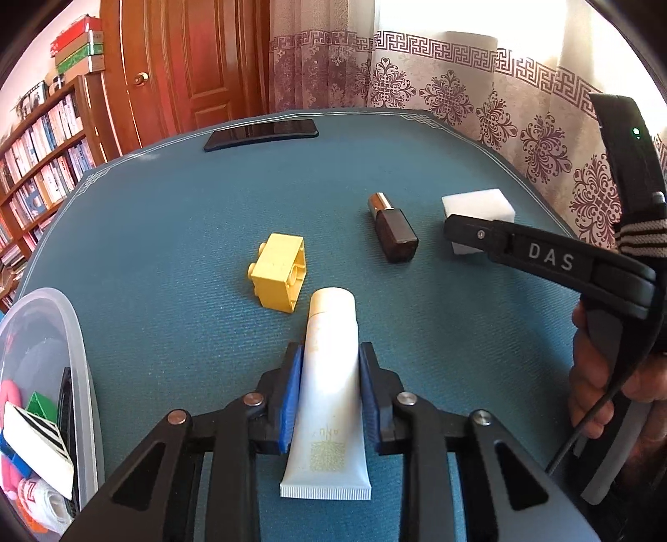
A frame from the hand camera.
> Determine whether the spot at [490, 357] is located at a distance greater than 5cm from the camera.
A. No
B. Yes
B. Yes
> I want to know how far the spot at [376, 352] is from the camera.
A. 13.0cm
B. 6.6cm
A. 13.0cm
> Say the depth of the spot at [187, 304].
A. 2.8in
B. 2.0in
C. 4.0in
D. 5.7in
D. 5.7in
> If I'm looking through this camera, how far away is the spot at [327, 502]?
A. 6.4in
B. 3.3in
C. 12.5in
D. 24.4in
B. 3.3in
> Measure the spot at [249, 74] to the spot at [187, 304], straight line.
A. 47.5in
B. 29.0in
A. 47.5in
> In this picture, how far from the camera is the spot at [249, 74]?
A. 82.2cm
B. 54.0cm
A. 82.2cm
